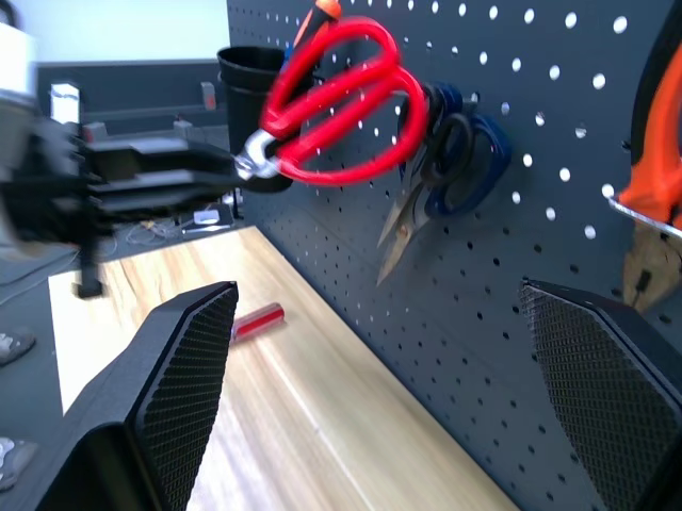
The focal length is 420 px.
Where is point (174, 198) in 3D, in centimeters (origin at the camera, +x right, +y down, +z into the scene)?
(-8.9, -3.0, 23.4)

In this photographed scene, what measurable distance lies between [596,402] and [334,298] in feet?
1.520

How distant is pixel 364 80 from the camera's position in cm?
24.1

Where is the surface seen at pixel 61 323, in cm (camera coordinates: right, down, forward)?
(-31.4, 8.1, 47.8)

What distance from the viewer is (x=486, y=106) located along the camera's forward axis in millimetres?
248

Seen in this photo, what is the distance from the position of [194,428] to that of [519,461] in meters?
0.338

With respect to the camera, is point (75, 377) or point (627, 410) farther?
point (75, 377)

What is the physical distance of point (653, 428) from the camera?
0.061 meters

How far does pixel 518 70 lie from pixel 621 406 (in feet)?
0.684

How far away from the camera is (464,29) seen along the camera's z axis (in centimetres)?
24.9

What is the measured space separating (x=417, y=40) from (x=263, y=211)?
0.437m

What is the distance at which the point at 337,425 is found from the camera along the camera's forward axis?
1.271ft

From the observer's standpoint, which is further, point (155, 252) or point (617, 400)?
point (155, 252)

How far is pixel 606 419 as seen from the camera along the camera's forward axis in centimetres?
7.2

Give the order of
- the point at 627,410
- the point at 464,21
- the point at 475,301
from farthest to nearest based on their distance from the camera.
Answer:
the point at 475,301
the point at 464,21
the point at 627,410

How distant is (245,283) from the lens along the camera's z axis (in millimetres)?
570

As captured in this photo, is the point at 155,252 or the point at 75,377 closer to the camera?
the point at 75,377

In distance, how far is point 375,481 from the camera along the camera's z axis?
1.126 feet

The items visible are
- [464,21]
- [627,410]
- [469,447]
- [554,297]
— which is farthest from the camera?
[469,447]

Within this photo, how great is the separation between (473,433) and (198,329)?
361mm

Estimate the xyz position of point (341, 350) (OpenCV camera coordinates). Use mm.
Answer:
(8, 109, 469)

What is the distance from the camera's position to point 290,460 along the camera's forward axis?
1.165ft
